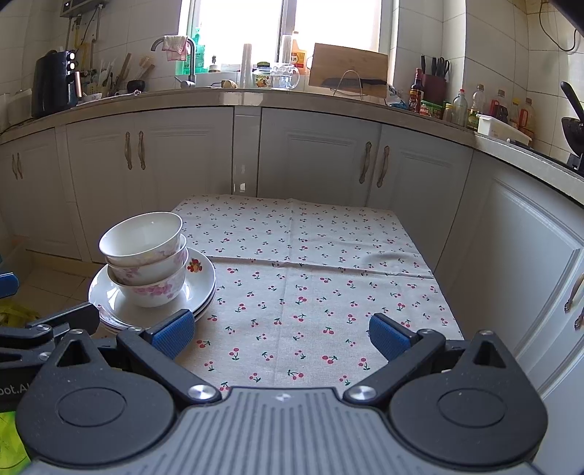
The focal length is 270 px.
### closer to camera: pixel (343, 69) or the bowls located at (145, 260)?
The bowls located at (145, 260)

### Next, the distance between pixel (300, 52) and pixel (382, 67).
0.389 m

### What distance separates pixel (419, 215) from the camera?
0.903 m

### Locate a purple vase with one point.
Not found

